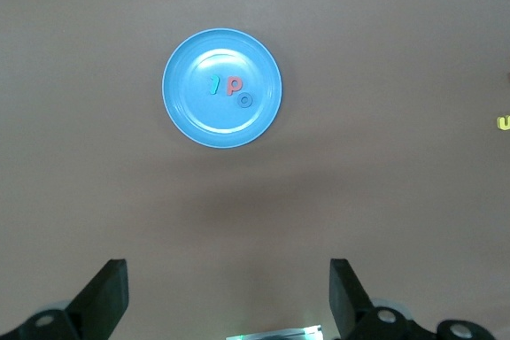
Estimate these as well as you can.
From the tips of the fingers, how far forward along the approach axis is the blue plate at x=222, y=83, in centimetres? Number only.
43.0
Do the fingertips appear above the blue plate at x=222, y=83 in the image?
no
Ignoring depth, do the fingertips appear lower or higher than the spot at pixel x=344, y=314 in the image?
higher
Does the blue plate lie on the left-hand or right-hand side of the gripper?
left
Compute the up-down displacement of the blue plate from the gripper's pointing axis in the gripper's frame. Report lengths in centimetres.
up 11.5
